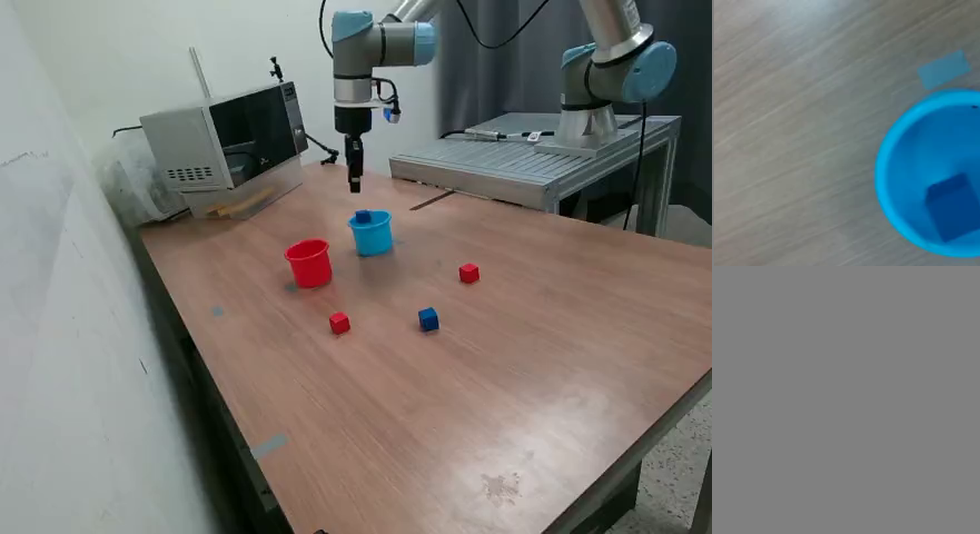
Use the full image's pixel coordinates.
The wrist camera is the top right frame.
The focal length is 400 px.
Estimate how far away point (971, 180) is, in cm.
29.5
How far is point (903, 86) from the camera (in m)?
0.284
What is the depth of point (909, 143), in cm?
28.3
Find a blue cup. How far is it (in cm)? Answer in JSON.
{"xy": [883, 177], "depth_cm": 23.3}
